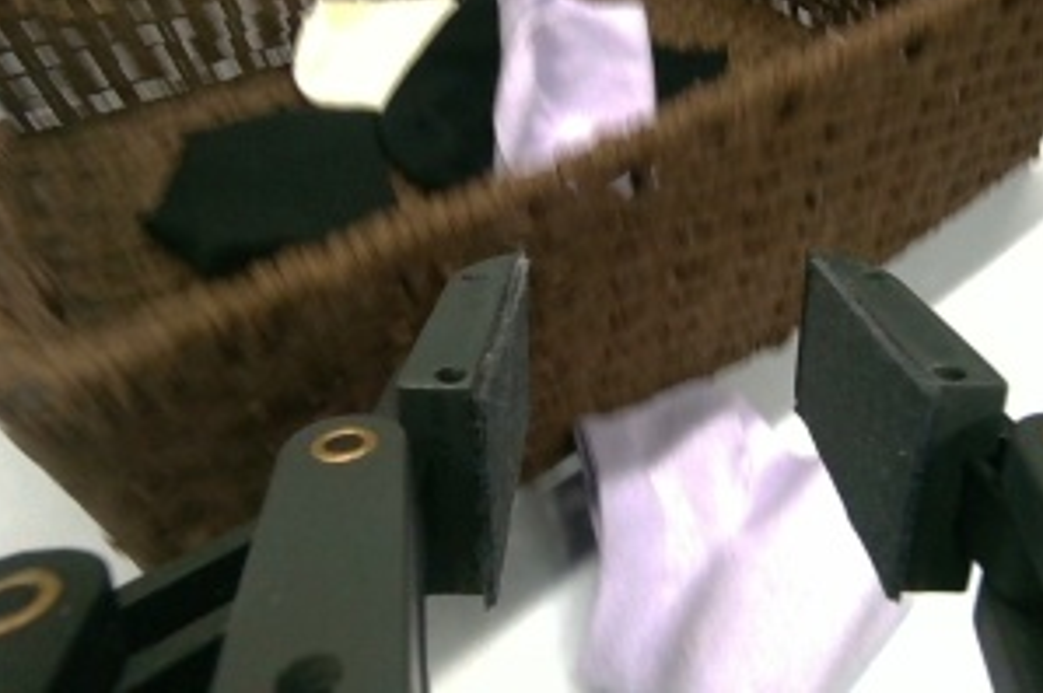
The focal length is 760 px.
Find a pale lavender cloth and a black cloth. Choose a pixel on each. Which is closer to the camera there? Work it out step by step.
Pale lavender cloth: pixel (740, 603), depth ≈ 19.6 cm
Black cloth: pixel (281, 176), depth ≈ 29.5 cm
Compare the depths: 19.6 < 29.5
Closer: pale lavender cloth
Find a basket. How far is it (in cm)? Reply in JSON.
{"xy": [71, 36], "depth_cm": 30.3}
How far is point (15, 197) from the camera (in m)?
0.25
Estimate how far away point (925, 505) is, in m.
0.07
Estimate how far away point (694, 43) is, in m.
0.40
